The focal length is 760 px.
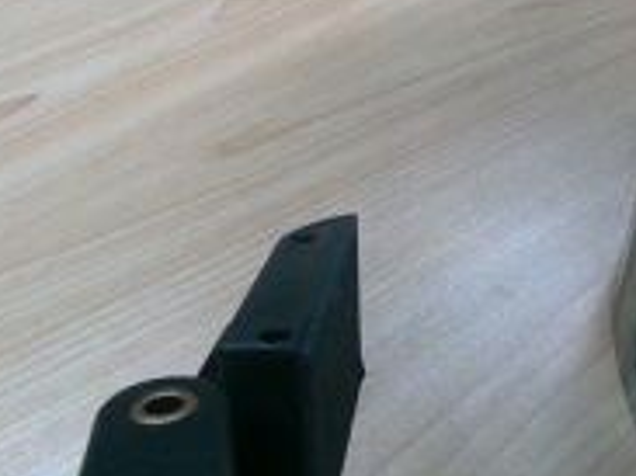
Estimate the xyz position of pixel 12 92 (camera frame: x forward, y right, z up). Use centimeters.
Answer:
(25.3, -9.4, 4.5)

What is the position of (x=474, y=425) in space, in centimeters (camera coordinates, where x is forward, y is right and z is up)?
(17.5, 3.7, -4.5)

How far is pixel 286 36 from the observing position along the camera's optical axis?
0.861ft

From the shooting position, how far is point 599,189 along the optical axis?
0.214m

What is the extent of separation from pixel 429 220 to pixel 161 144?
3.31 inches

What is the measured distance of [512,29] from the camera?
258mm

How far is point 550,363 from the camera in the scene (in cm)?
18.2

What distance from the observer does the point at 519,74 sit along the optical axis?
0.801 ft

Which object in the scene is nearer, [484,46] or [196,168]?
[196,168]

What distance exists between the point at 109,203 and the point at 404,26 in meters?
0.115

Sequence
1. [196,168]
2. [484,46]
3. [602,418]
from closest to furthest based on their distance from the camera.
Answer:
[602,418], [196,168], [484,46]

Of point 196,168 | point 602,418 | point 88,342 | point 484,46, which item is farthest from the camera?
point 484,46

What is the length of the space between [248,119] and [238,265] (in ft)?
0.178

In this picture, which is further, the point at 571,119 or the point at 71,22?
the point at 71,22

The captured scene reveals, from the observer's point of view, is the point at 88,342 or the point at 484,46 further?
the point at 484,46

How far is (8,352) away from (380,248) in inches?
3.79

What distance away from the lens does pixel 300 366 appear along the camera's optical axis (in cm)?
7.5

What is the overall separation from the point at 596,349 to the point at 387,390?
5.4cm

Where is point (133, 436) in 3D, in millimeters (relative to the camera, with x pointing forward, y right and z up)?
(69, -16, -18)

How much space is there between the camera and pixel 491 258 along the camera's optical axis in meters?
0.202

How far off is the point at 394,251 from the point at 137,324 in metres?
0.069

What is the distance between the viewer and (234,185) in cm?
22.4

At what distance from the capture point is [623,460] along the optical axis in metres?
0.166
